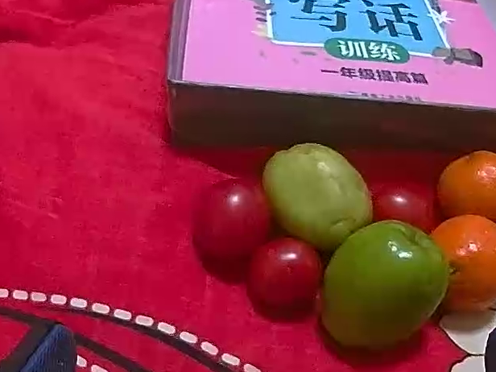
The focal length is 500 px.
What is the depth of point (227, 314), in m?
0.185
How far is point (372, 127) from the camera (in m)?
0.227
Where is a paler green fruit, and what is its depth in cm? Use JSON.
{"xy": [316, 196], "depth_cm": 19.7}
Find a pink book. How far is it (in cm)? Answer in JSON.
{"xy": [361, 51], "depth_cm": 28.0}
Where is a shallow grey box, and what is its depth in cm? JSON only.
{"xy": [369, 121], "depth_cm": 22.3}
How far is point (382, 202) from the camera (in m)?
0.212
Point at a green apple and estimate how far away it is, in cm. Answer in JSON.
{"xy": [382, 294], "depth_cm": 17.0}
